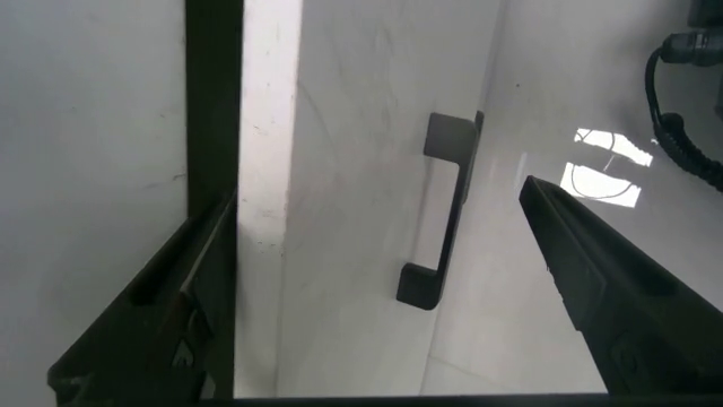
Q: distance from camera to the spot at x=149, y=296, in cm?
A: 7.7 cm
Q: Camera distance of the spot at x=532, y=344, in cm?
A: 56.8 cm
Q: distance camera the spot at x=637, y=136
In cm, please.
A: 46.2 cm
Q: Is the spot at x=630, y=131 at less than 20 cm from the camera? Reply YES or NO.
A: NO
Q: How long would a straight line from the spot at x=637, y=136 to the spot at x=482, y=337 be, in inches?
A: 14.7 in
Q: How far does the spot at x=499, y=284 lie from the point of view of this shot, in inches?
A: 22.7 in
